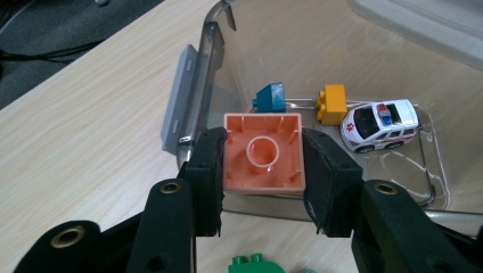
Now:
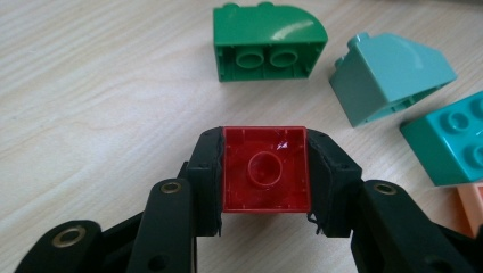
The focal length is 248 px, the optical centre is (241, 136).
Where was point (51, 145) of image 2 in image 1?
out of view
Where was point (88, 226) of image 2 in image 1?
on the gripper
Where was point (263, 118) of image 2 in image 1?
out of view
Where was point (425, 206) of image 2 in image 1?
out of view
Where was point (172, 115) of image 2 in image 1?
out of view
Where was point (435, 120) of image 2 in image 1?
out of view
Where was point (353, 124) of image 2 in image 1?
out of view
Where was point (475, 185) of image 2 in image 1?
out of view
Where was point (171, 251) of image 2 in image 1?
on the gripper
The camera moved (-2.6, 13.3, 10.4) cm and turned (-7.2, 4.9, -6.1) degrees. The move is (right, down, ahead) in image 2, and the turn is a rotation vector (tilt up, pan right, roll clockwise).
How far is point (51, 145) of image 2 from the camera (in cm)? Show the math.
In image 1: out of view, so can't triangulate
Depth: about 12.2 cm
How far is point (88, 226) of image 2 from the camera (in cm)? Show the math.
In image 1: it moves with the camera, so can't triangulate
Depth: about 5.7 cm
